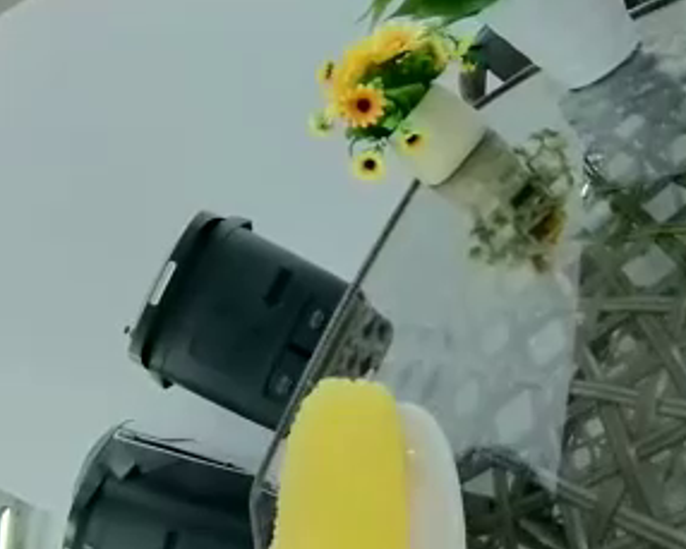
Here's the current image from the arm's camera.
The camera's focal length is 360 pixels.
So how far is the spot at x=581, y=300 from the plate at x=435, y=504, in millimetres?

117 millimetres

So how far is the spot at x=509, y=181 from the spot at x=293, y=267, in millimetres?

992 millimetres

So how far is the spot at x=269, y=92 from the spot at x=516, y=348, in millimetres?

2164 millimetres

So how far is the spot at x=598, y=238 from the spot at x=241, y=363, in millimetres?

1120 millimetres

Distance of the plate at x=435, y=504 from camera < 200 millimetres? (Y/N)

Y

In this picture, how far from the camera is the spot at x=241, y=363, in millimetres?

1142 millimetres

